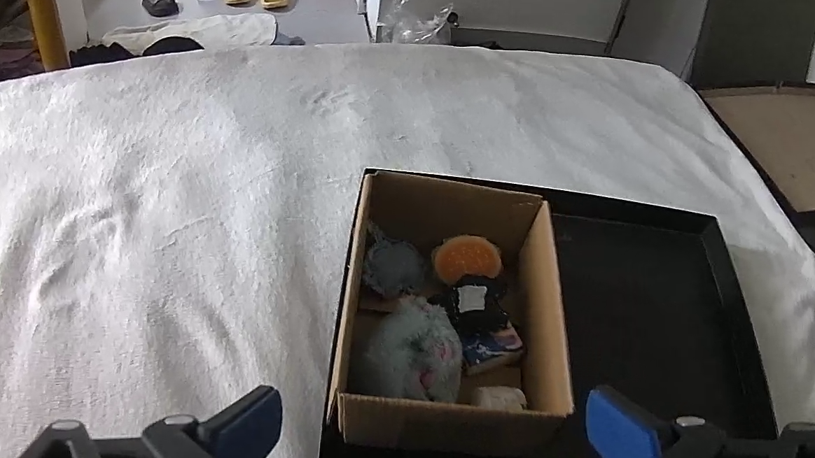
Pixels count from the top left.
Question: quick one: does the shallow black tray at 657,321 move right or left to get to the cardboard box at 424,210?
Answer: left

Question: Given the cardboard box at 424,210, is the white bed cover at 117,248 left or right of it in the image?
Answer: left

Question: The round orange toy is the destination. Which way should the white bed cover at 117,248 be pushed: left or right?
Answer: right

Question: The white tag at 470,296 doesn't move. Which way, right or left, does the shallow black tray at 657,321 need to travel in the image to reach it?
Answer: left

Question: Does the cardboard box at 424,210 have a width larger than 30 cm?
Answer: no

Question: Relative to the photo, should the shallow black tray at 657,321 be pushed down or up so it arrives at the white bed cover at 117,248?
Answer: up

